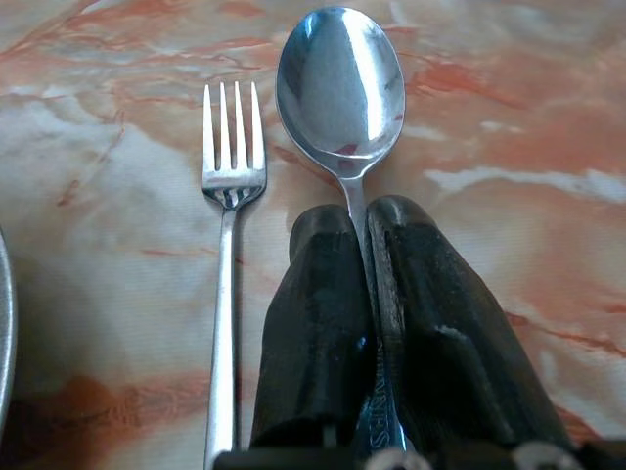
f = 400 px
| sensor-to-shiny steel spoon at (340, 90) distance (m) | 0.13 |
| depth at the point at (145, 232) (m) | 0.13 |
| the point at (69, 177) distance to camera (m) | 0.15 |
